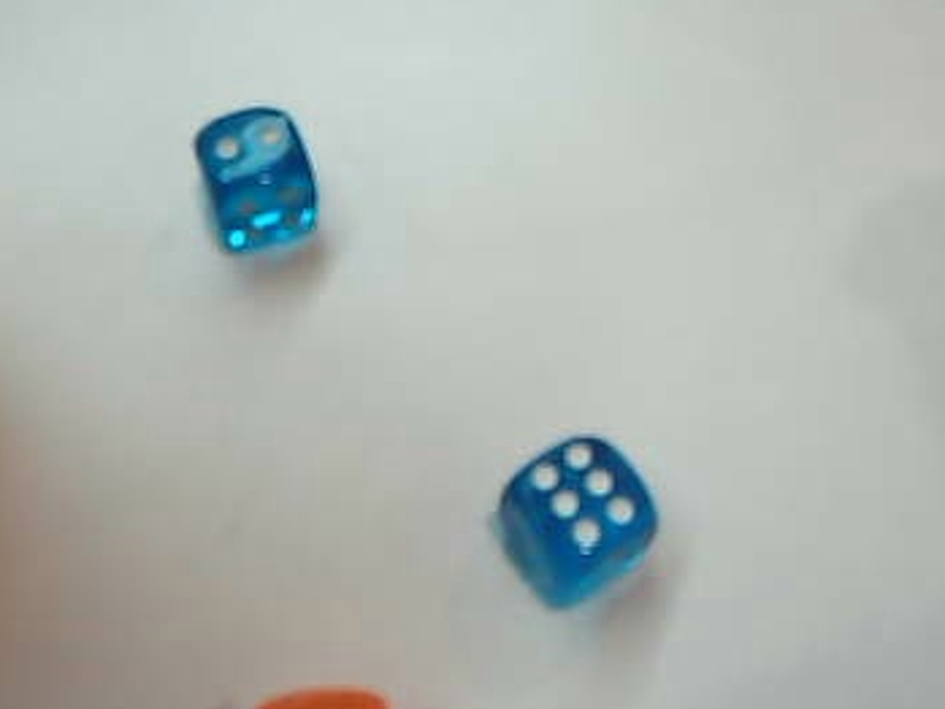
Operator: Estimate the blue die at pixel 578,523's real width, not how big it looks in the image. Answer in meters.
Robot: About 0.014 m
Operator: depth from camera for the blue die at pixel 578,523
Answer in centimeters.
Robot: About 11.3 cm
